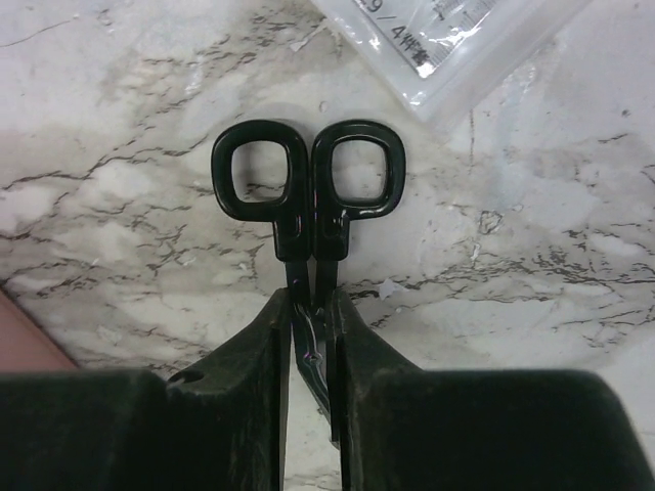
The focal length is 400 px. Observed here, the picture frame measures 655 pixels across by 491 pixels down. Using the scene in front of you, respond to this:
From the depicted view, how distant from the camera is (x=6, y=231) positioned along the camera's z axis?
0.16m

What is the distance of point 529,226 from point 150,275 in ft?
0.47

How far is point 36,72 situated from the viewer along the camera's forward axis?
0.441ft

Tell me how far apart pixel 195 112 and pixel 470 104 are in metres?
0.09

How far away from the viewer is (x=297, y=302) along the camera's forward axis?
5.96 inches

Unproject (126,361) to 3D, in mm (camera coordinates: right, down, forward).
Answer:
(-90, 51, 178)

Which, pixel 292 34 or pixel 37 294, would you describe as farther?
pixel 37 294

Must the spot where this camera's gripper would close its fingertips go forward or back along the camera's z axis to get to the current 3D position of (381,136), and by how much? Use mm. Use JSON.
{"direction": "back", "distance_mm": 22}

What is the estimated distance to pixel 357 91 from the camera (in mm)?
127

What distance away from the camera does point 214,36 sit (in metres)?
0.12

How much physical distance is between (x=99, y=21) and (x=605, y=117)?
162mm

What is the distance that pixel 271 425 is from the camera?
3.28 inches

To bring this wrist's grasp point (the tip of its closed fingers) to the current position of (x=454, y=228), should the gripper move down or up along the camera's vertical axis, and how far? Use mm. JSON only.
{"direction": "up", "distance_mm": 25}

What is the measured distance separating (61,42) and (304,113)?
83mm

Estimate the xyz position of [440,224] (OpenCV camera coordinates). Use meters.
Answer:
(0.039, -0.008, 0.141)

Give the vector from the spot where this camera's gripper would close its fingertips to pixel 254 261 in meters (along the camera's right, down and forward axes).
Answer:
(-0.022, -0.013, 0.004)

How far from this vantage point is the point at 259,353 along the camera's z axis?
0.283 ft

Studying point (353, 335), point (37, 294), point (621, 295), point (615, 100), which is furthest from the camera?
point (37, 294)

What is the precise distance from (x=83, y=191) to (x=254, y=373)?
11.7 cm

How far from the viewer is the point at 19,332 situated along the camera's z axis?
16.1 cm

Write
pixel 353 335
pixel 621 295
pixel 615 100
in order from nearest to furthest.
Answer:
pixel 353 335, pixel 615 100, pixel 621 295

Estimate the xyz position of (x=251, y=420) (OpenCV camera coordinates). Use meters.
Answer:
(-0.012, 0.026, 0.060)

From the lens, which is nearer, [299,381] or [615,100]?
[615,100]

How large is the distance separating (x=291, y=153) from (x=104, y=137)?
6.8 centimetres

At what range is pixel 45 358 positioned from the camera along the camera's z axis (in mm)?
165

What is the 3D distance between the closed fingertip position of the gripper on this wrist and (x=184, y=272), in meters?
0.05

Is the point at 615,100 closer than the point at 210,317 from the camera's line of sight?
Yes
